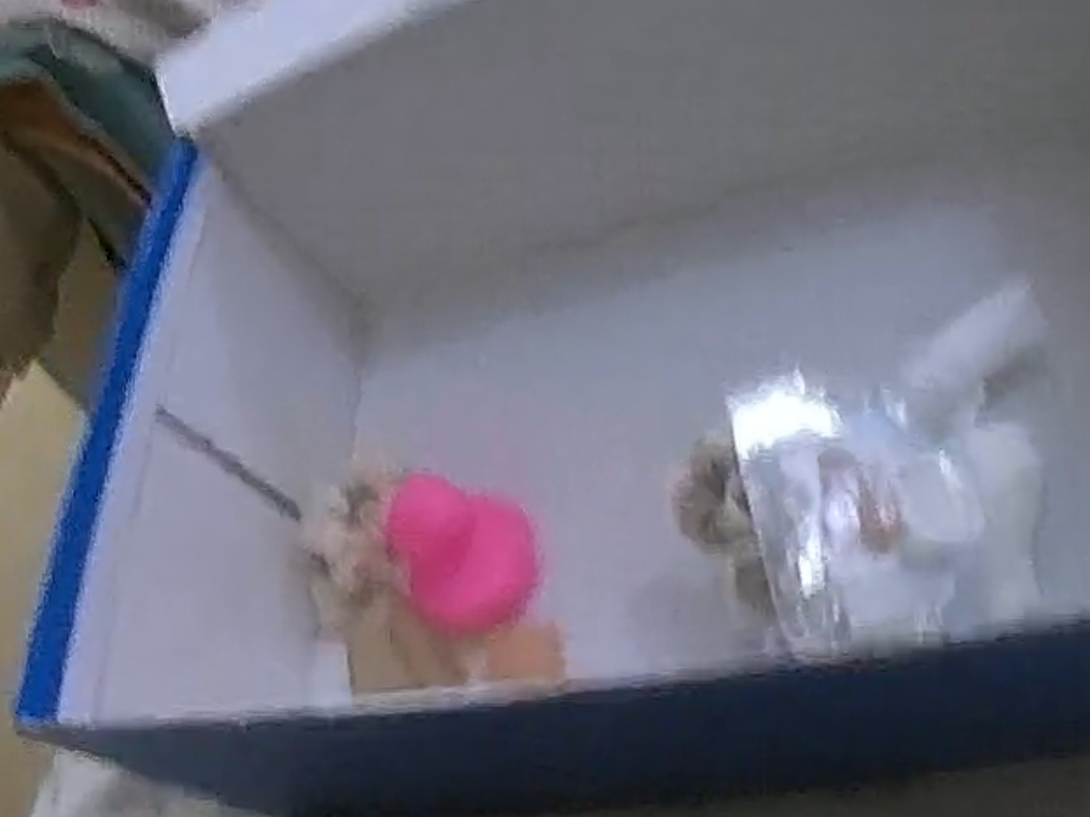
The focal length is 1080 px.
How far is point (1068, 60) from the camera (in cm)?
31.9
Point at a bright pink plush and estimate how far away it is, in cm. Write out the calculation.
Pixel: (468, 553)
Edge pixels: (384, 536), (535, 586)
Apparent span = √((535 − 384)² + (586 − 536)²) = 159 px
Real span ≈ 5.1 cm
Depth = focal length × real span ÷ apparent span = 1080 × 5.1 ÷ 159 = 34.6 cm
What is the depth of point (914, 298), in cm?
33.7
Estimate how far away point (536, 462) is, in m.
0.368
